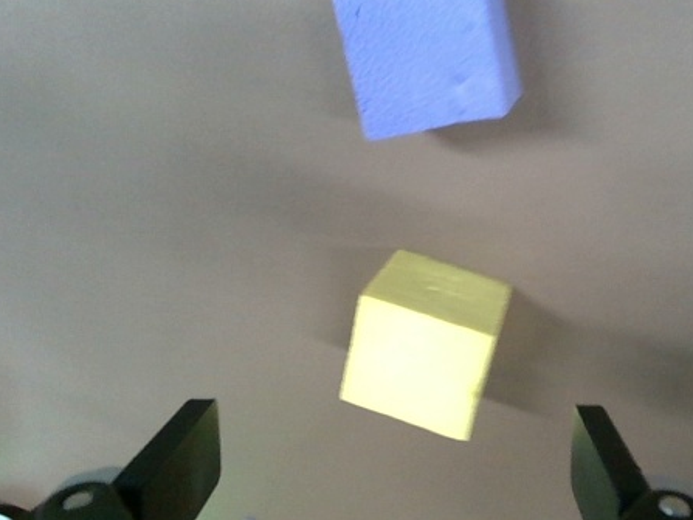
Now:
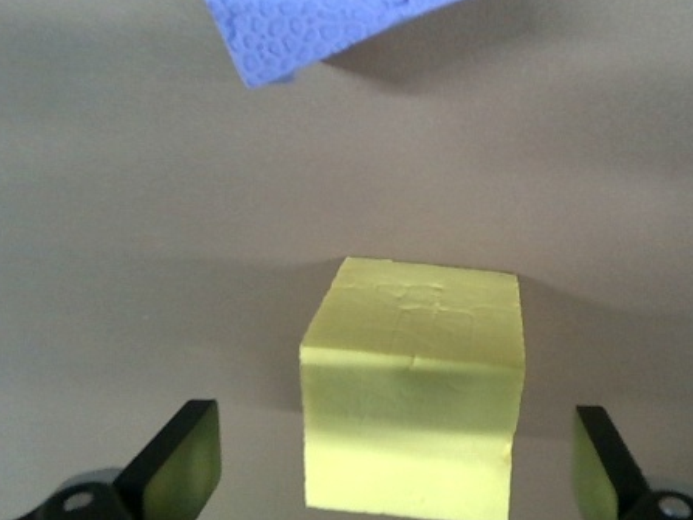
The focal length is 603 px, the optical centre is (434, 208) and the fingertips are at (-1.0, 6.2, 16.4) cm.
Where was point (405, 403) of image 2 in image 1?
[417, 345]
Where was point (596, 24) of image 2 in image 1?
[593, 127]
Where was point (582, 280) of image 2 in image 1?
[554, 297]
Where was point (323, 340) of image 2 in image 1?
[374, 294]
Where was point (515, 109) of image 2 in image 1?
[530, 174]
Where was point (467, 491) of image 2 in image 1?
[444, 411]
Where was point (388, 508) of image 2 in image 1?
[391, 411]
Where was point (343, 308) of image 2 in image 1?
[391, 279]
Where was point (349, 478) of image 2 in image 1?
[371, 386]
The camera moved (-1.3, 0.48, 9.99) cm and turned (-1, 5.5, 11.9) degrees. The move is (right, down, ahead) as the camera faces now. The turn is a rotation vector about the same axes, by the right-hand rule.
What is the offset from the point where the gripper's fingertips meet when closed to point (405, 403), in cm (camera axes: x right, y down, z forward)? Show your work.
Match in image 1: (417, 345)
Lens distortion: small
With the camera's turn undone = (417, 345) rotated by (1, -5.5, -11.9) degrees = (387, 341)
Disparity in y = 341 - 403 = -62 px
Pixels from centre = 341 - 208 = 133 px
Depth = (focal length * move down - pixels from centre * move ahead) / disparity = (603 * 0.48 - 133 * 9.99) / (-62) = (289.44 - 1328.67) / (-62) = -1039.23 / (-62) = 16.8 cm
Right of the camera = (x - centre x) * depth / focal length = (405 - 434) * 16.8 / 603 = -0.8 cm
Down from the camera = (y - centre y) * depth / focal length = (403 - 208) * 16.8 / 603 = 5.4 cm
Offset = (right, down, depth) - fingertips = (-0.8, 5.4, 16.8) - (-1.0, 6.2, 16.4) = (0.2, -0.8, 0.4) cm
Would closing now pinch that exact spot? yes
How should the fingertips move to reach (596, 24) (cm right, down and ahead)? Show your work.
Match in image 1: (593, 127)
Lens distortion: small
With the camera's turn undone = (593, 127) rotated by (1, -5.5, -11.9) degrees = (513, 93)
Disparity in x = 513 - 596 = -83 px
Pixels from centre = 513 - 434 = 79 px
Depth = (focal length * move right - pixels from centre * move ahead) / disparity = (603 * (-1.3) - 79 * 9.99) / (-83) = (-783.9 - 789.21) / (-83) = -1573.11 / (-83) = 19.0 cm
Right of the camera = (x - centre x) * depth / focal length = (596 - 434) * 19.0 / 603 = 5.1 cm
Down from the camera = (y - centre y) * depth / focal length = (24 - 208) * 19.0 / 603 = -5.8 cm
Offset = (right, down, depth) - fingertips = (5.1, -5.8, 19.0) - (-1.0, 6.2, 16.4) = (6.1, -12.0, 2.6) cm
Would closing now pinch that exact spot? no
